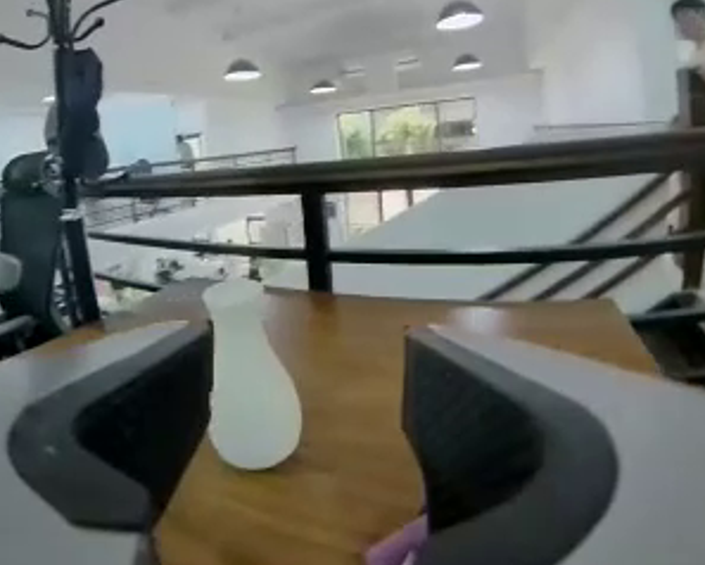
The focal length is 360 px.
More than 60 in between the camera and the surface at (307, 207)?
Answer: Nope
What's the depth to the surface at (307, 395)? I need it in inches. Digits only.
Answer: 20.2
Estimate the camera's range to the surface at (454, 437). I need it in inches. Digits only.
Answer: 3.5
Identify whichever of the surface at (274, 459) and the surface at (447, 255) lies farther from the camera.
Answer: surface at (447, 255)
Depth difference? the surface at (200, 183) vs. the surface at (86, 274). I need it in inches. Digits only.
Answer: 11.0
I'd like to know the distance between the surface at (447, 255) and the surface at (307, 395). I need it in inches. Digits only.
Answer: 19.3
